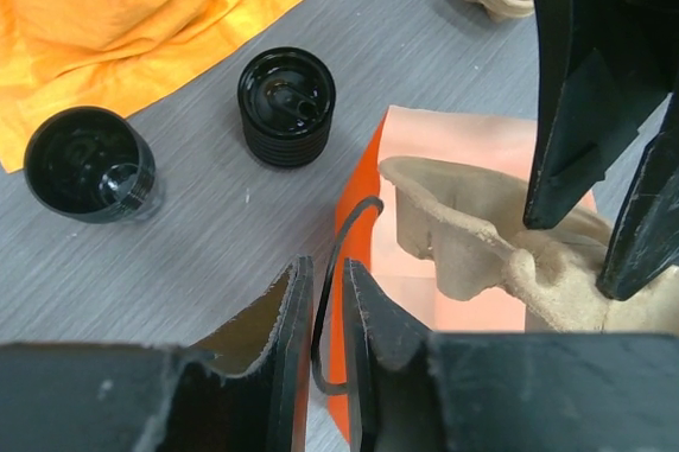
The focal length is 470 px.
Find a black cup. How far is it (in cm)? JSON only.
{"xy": [88, 164], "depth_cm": 42.3}
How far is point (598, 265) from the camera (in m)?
0.166
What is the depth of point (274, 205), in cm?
49.6
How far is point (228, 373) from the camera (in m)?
0.042
